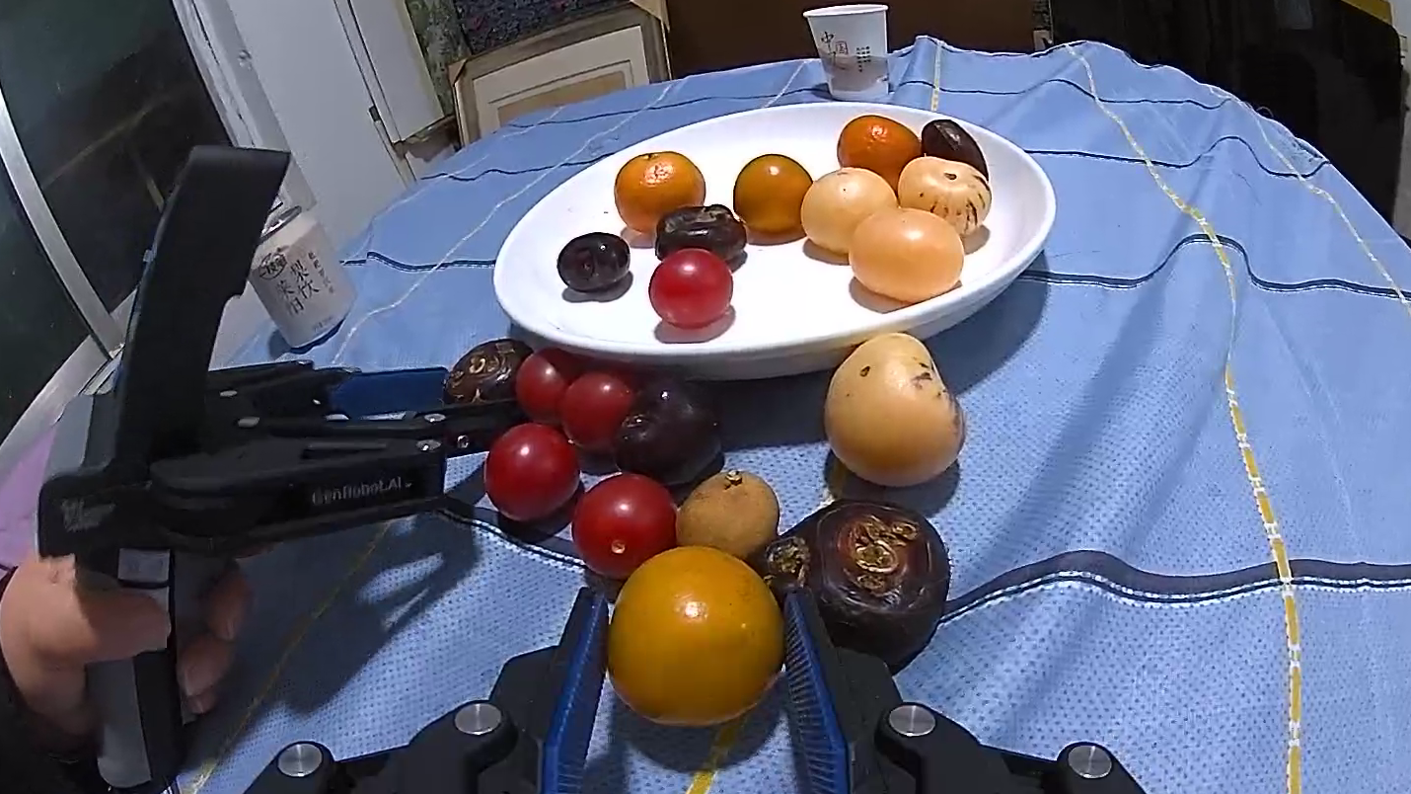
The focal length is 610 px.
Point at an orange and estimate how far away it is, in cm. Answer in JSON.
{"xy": [696, 623], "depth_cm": 10.9}
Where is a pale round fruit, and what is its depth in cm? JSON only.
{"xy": [839, 199], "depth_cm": 23.3}
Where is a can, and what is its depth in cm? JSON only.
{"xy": [301, 284], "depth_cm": 33.6}
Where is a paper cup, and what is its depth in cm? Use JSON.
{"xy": [850, 35], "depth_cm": 40.5}
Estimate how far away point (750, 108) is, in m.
0.49
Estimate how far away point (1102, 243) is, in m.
0.23
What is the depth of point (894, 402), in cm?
14.7
